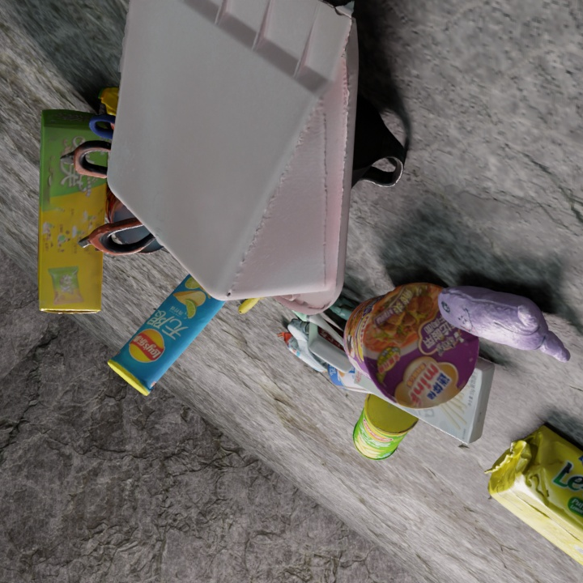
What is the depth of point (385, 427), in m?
0.995
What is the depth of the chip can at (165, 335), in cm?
104.8
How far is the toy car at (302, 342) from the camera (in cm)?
102.6
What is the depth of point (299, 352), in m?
1.079
